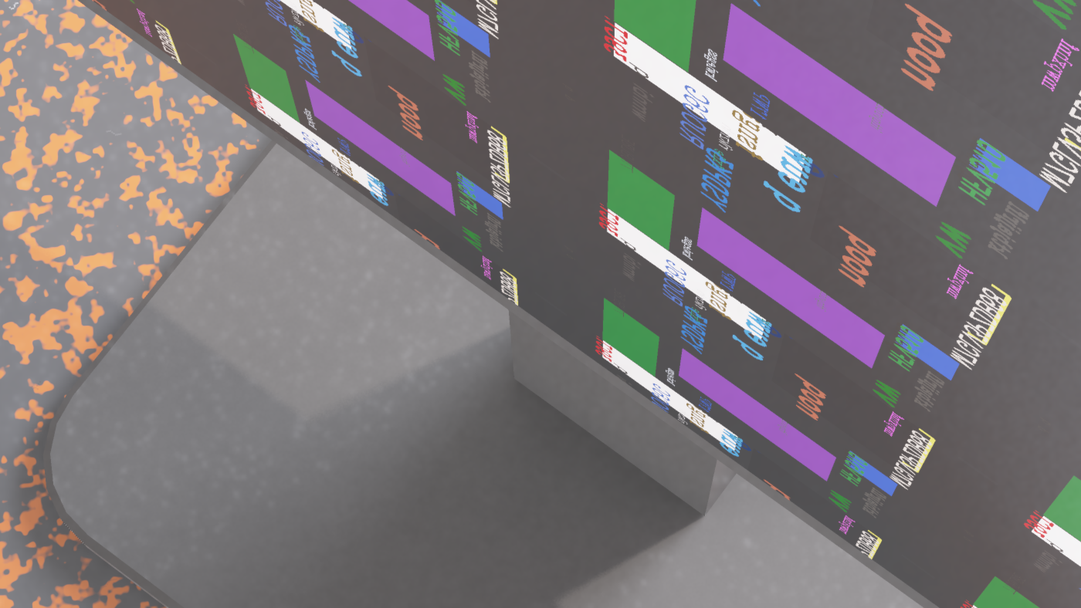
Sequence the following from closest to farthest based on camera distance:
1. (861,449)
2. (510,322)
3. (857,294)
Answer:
(857,294)
(861,449)
(510,322)

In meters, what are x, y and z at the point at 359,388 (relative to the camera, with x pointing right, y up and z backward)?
(-0.042, -0.020, -0.695)

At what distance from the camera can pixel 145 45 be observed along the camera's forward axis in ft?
1.97

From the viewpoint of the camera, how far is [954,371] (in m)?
0.42

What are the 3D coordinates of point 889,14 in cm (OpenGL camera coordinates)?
(3.9, 3.2, -32.8)

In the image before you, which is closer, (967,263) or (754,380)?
(967,263)

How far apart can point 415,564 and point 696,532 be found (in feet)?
0.21

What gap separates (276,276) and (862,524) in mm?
205

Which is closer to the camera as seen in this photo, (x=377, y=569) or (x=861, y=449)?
(x=861, y=449)

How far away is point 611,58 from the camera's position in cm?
40.6

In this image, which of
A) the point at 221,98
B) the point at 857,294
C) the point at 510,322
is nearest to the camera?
the point at 857,294

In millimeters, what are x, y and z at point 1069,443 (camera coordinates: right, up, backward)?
(75, -20, -419)

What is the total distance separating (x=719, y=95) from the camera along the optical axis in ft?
1.28

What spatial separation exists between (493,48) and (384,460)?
0.26 meters

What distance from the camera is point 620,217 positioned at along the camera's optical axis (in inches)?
18.60

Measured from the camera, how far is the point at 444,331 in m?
0.70

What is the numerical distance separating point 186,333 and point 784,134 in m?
0.33

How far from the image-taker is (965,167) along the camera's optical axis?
35.3cm

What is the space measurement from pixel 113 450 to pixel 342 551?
59mm

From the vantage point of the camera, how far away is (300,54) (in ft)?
1.70

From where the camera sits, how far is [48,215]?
2.353ft

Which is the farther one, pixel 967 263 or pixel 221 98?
pixel 221 98

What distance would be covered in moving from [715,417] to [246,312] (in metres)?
0.18
